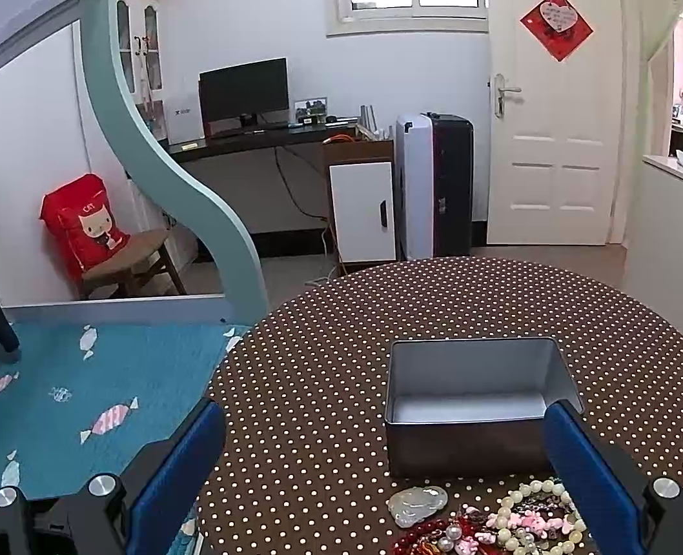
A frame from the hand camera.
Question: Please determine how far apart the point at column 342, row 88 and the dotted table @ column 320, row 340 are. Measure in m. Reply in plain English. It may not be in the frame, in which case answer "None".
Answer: The real-world distance between the point at column 342, row 88 and the dotted table @ column 320, row 340 is approximately 1.93 m.

